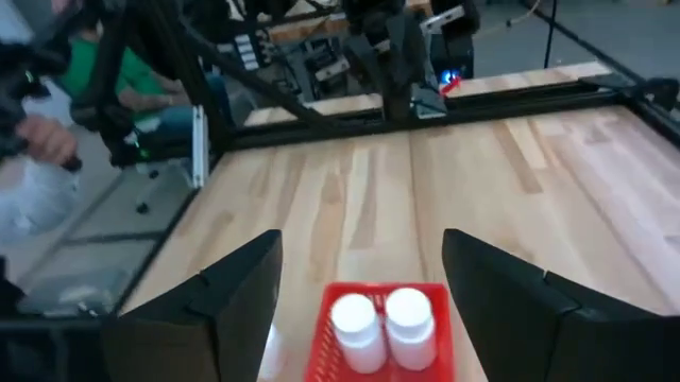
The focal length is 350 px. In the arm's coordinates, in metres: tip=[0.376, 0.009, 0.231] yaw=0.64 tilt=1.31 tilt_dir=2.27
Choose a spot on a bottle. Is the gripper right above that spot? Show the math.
Bottle: at (355, 318)
Spot straight below the gripper: below the image
Error right in the image ≈ -0.037 m
Error up in the image ≈ 0.089 m
Image right, in the arm's axes = (cos(yaw), sin(yaw)) = (cos(0.64), sin(0.64)) = (0.802, 0.597)
Image up, in the arm's axes = (-sin(yaw), cos(yaw)) = (-0.597, 0.802)
Move = error right · image right + error up · image up = -0.037 · (0.802, 0.597) + 0.089 · (-0.597, 0.802) = (-0.083, 0.049) m
Target = tip + move = (0.376, 0.009) + (-0.083, 0.049) = (0.293, 0.058) m
Distance to move = √((-0.083)² + 0.049²) = 0.096 m
Lined up (within 0.02 m)? 0.096 ≥ 0.02, so no
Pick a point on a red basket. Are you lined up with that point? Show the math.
Red basket: at (332, 365)
Spot straight below the gripper: below the image
Error right in the image ≈ -0.068 m
Error up in the image ≈ 0.077 m
Image right, in the arm's axes = (cos(yaw), sin(yaw)) = (cos(0.64), sin(0.64)) = (0.802, 0.597)
Image up, in the arm's axes = (-sin(yaw), cos(yaw)) = (-0.597, 0.802)
Move = error right · image right + error up · image up = -0.068 · (0.802, 0.597) + 0.077 · (-0.597, 0.802) = (-0.101, 0.021) m
Target = tip + move = (0.376, 0.009) + (-0.101, 0.021) = (0.275, 0.030) m
Distance to move = √((-0.101)² + 0.021²) = 0.103 m
Lined up (within 0.02 m)? 0.103 ≥ 0.02, so no
